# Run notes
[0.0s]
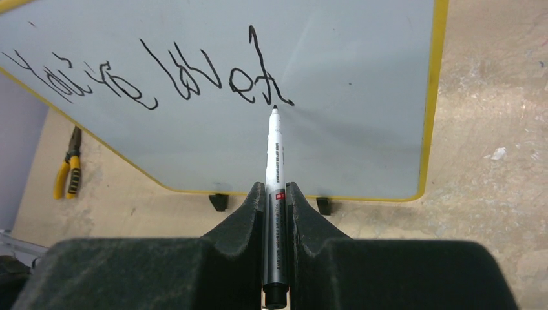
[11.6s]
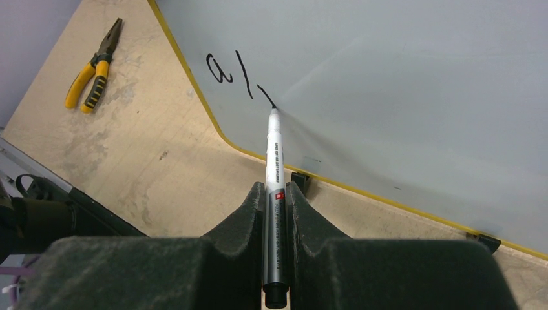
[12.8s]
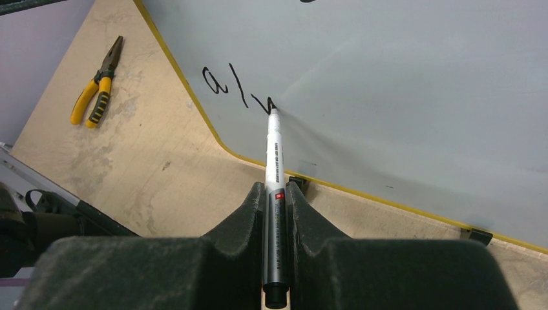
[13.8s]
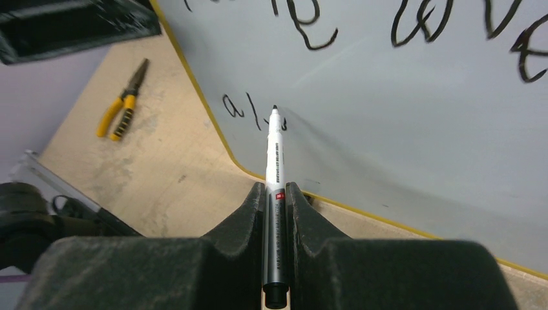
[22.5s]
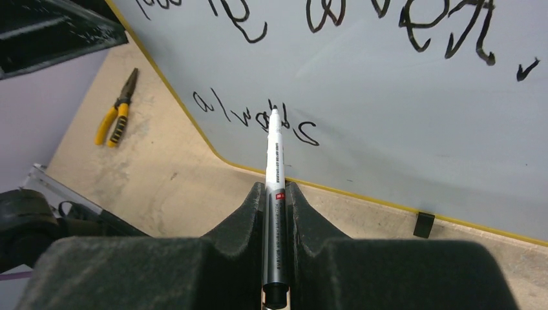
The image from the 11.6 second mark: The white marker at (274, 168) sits 155 mm from the camera.
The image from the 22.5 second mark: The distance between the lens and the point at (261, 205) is 113 mm.
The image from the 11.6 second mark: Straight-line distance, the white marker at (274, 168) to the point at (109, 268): 124 mm.
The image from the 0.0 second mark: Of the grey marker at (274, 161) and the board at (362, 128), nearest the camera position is the grey marker.
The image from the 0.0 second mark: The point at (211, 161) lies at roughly 311 mm from the camera.
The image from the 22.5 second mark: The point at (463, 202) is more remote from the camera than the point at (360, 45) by 64 mm.
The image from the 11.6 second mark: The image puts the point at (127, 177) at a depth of 357 mm.
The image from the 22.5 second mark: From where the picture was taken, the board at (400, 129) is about 185 mm away.
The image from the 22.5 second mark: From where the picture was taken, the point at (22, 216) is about 316 mm away.
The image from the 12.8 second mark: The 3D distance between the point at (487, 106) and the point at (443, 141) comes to 32 mm.
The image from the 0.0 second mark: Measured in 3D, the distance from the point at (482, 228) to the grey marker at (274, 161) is 252 mm.
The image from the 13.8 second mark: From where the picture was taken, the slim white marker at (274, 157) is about 162 mm away.
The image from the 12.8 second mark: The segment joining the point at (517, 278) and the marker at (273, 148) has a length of 214 mm.
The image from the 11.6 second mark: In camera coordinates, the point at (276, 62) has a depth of 168 mm.
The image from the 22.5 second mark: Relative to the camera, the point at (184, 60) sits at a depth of 230 mm.
